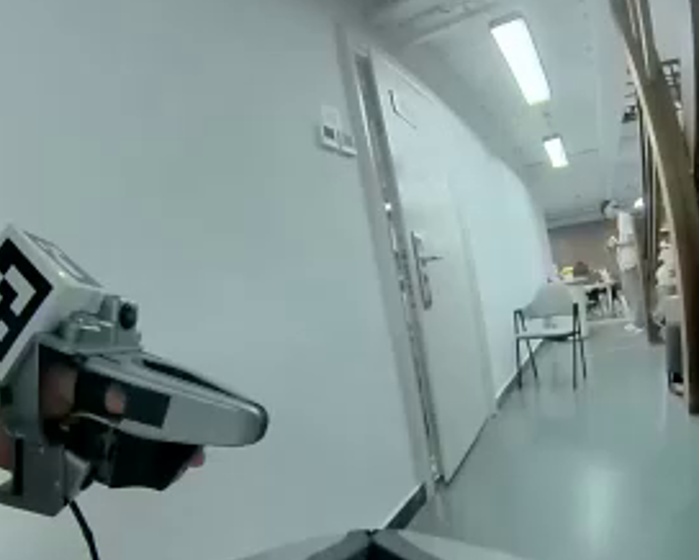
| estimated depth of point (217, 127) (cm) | 105 |
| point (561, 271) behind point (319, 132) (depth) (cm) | 255 |
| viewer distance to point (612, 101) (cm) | 335 |
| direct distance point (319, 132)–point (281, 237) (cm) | 51 |
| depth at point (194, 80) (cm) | 101 |
